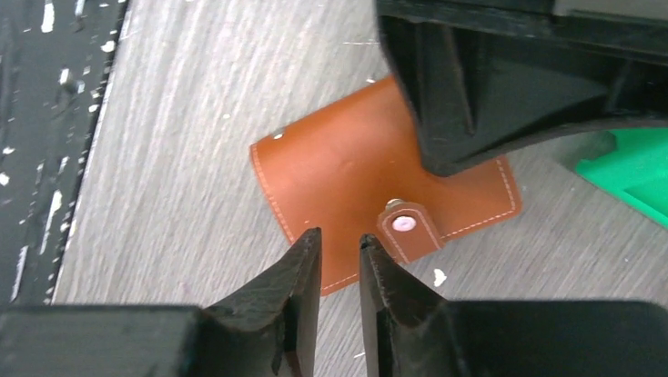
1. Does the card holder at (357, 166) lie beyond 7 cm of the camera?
yes
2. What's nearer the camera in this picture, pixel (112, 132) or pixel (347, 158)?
pixel (347, 158)
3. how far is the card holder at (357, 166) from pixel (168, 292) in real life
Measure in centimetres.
13.5 cm
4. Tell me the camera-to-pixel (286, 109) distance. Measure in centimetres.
18.9 cm
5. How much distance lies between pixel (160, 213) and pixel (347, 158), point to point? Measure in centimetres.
10.8 cm
